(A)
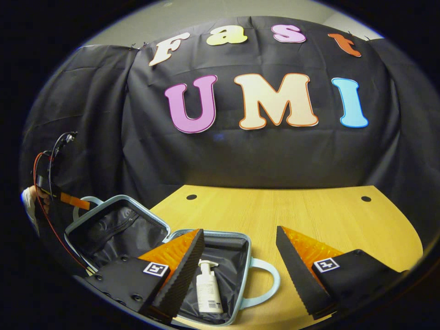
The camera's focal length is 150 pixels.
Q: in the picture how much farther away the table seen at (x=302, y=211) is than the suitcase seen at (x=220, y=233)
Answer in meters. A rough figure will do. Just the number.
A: 0.12
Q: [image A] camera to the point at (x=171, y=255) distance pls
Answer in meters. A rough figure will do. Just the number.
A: 0.09
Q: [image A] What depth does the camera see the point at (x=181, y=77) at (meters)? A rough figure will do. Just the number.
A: 0.65
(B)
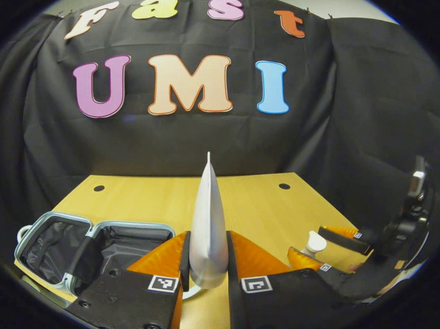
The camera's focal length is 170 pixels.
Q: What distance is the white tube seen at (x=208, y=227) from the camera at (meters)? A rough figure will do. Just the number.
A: 0.10
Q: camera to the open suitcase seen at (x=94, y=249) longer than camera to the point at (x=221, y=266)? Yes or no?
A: Yes.
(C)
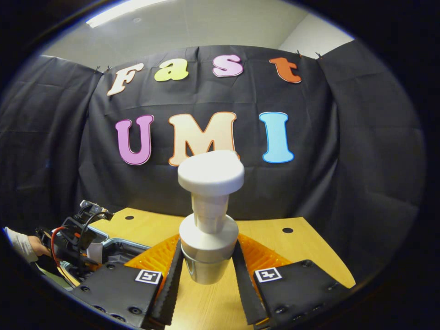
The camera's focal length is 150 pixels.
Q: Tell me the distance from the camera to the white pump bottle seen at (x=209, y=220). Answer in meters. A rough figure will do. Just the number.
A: 0.09
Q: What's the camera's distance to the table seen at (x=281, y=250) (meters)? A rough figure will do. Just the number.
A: 0.46
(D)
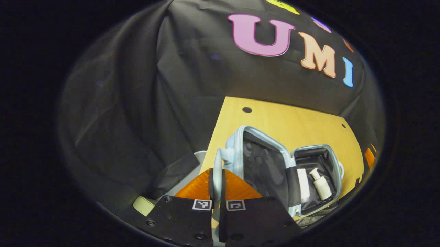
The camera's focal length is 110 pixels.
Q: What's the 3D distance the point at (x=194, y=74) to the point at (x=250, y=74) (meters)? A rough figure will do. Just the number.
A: 0.32
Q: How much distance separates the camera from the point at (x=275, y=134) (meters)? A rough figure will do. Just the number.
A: 0.45
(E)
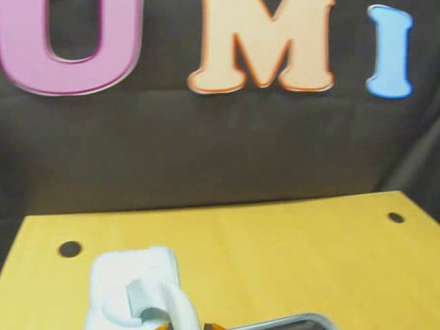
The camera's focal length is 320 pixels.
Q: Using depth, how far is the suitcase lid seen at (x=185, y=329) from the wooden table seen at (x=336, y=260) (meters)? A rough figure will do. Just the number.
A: 0.62
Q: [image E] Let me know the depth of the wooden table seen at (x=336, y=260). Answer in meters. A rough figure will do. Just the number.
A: 0.64
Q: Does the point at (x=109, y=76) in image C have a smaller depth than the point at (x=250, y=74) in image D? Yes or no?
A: No.
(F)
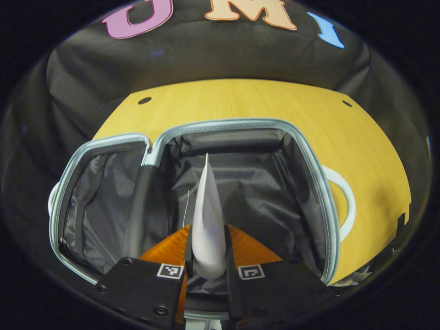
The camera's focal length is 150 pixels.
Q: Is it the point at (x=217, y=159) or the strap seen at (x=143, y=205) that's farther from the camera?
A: point at (x=217, y=159)
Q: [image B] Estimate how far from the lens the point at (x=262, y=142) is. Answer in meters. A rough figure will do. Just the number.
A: 0.85
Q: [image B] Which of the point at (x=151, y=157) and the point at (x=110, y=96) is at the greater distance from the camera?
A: point at (x=151, y=157)
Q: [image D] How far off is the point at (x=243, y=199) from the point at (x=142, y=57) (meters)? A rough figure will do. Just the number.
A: 0.72
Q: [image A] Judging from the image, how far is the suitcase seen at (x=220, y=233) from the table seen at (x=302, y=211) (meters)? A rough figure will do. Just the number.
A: 0.35
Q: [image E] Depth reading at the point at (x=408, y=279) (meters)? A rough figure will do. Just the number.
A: 0.59
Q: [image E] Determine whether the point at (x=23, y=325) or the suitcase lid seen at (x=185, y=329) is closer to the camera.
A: suitcase lid seen at (x=185, y=329)
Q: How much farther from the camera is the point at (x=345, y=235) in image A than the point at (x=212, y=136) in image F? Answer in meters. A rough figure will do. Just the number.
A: 0.05
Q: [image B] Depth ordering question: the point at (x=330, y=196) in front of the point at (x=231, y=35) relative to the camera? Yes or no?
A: No.
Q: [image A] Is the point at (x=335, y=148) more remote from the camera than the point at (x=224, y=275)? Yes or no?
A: Yes.
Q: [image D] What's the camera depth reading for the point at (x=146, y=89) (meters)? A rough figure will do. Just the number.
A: 0.50
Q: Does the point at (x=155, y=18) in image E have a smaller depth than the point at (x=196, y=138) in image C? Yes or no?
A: Yes.
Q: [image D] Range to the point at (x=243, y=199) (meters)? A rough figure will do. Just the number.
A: 0.07
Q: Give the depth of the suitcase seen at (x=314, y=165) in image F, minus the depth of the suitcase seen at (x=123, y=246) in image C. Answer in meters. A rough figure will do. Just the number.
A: -0.19
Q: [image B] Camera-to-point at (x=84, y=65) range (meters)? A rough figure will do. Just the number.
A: 0.47
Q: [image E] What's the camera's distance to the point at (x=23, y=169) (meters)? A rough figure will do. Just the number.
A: 0.60
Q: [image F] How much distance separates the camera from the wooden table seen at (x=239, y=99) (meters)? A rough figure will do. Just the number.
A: 0.42
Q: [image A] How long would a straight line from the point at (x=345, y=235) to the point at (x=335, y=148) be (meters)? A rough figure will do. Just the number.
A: 0.46
